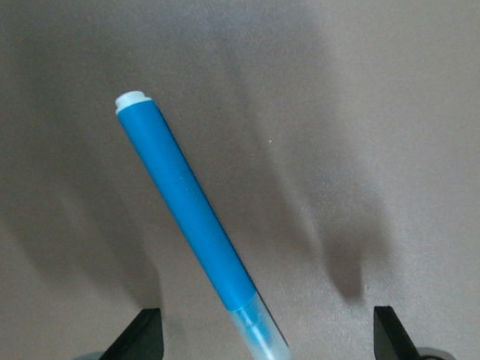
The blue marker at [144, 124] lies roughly 10 centimeters from the fingertips.
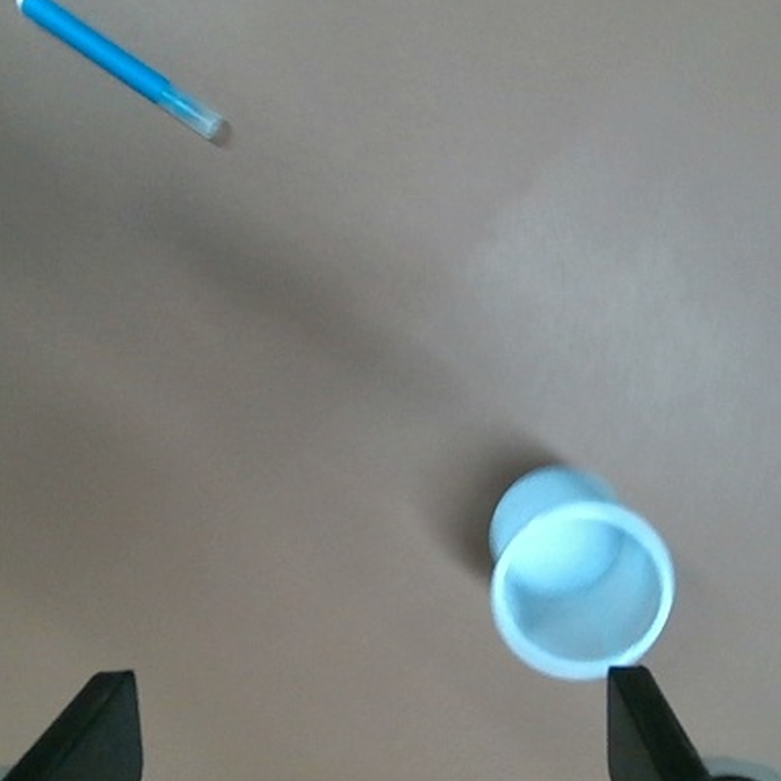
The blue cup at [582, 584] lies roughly 35 centimeters from the fingertips.
